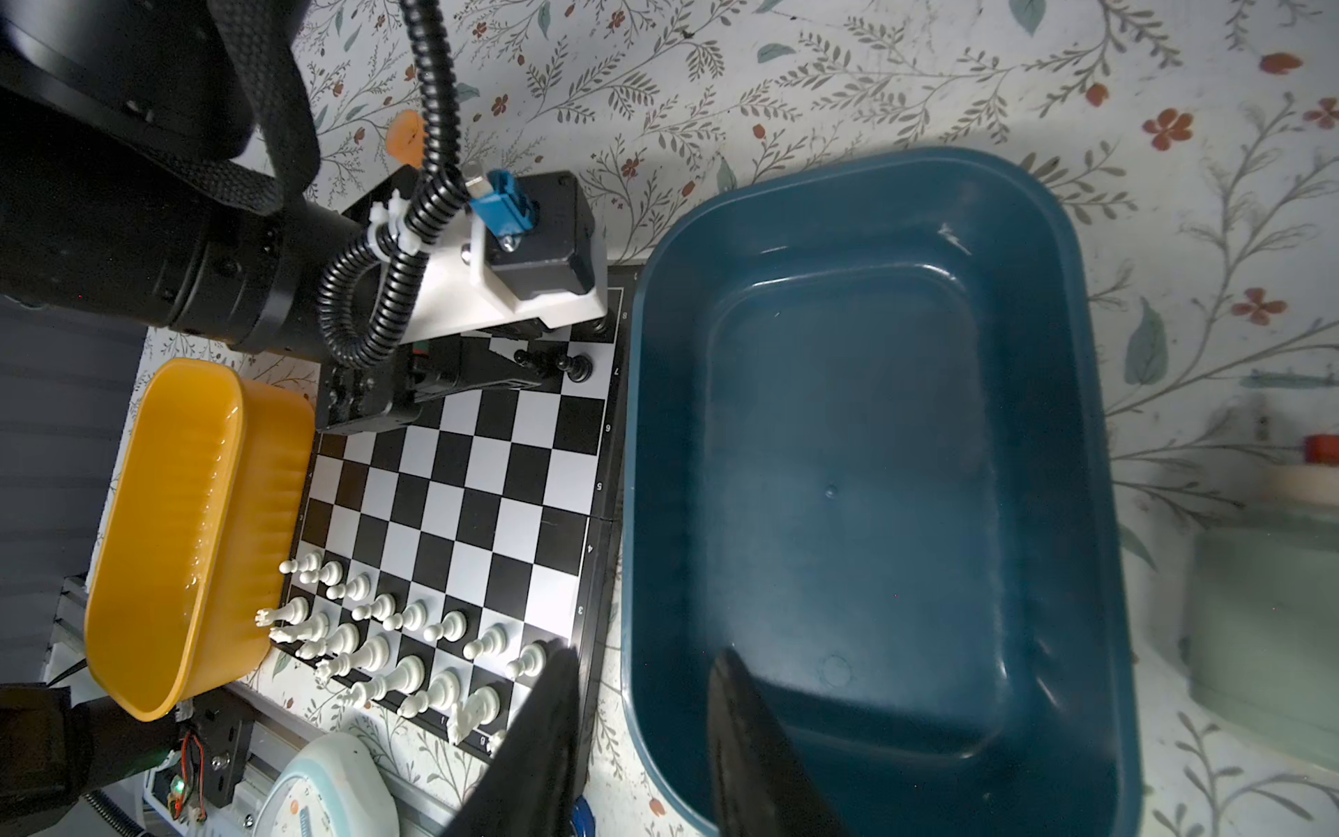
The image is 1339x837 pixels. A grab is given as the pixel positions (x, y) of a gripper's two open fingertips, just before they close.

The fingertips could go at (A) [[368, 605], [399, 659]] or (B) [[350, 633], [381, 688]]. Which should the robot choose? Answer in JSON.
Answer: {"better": "B", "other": "slips"}

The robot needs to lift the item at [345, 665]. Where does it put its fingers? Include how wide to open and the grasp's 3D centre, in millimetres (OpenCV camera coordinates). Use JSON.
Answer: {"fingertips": [[355, 628], [383, 680]], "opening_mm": 40, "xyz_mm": [-181, 151, 307]}

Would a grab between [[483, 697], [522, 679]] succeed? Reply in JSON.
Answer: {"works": false, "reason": "misses"}

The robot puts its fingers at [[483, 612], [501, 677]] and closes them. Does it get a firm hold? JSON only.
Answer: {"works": true}

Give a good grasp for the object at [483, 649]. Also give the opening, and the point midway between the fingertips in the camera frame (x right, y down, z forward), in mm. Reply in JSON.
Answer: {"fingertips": [[485, 619], [499, 671]], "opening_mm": 29, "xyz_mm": [-90, 130, 275]}

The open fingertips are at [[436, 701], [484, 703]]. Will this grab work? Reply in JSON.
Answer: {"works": false, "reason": "blocked"}

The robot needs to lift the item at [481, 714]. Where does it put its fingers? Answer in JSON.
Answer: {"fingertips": [[483, 677], [492, 737]]}

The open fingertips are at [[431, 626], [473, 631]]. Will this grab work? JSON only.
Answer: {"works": true}

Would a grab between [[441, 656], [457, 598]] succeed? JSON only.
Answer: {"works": true}

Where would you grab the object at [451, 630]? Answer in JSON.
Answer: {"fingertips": [[446, 658], [457, 600]]}

